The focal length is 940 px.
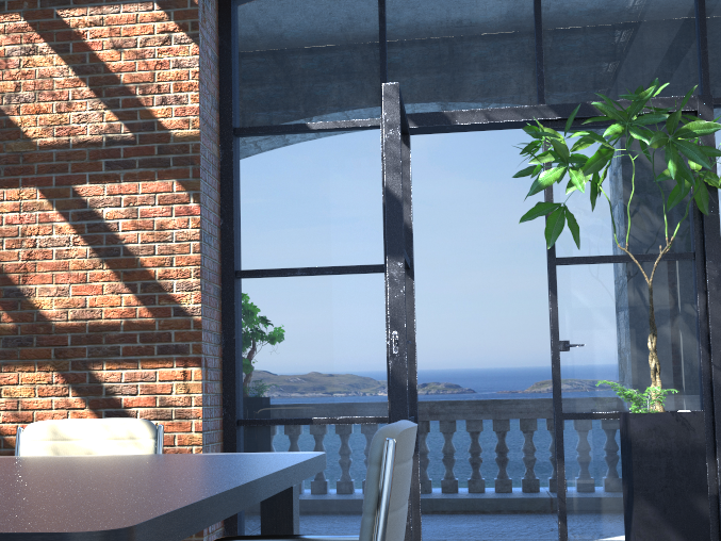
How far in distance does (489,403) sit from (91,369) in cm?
434

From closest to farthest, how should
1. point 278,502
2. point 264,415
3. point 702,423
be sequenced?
point 278,502
point 702,423
point 264,415

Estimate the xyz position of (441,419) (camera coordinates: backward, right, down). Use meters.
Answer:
(-8.39, 0.72, 1.33)

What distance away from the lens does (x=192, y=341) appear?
483 cm

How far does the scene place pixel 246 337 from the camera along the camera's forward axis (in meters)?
5.28

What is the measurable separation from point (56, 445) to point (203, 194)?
6.41 feet

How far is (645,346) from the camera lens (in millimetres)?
5024

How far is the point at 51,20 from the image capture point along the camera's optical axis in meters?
5.15

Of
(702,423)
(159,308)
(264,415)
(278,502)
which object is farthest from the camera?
(264,415)

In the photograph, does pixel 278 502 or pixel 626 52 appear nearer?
pixel 278 502

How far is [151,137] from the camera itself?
4997 millimetres

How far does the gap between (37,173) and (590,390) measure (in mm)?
3171

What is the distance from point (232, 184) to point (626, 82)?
2.23 metres

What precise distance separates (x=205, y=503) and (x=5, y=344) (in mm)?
3737

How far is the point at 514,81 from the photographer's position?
530cm

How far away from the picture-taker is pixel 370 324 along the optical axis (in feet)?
17.1

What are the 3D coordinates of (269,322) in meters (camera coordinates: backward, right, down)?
(-5.28, -0.51, 0.29)

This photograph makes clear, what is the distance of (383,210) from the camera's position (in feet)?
17.1

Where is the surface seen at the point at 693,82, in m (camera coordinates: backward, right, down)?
(-5.18, 1.79, -1.01)

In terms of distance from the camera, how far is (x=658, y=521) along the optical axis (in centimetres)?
422

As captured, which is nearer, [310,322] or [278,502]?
[278,502]

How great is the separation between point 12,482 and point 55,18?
12.3 ft

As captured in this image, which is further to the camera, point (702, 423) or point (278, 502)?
point (702, 423)
